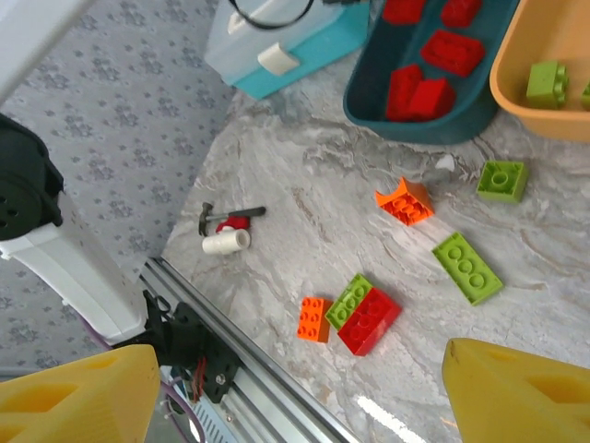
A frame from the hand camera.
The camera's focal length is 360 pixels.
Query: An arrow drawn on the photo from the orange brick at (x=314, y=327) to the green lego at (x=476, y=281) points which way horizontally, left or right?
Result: right
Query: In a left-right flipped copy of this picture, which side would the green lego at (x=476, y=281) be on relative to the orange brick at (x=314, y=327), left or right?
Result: left
